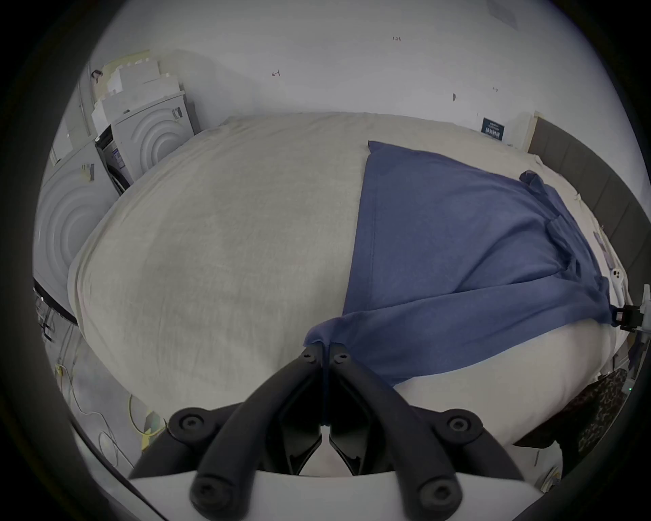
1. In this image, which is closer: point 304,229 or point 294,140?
point 304,229
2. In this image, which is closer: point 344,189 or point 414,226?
point 414,226
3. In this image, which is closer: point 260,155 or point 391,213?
point 391,213
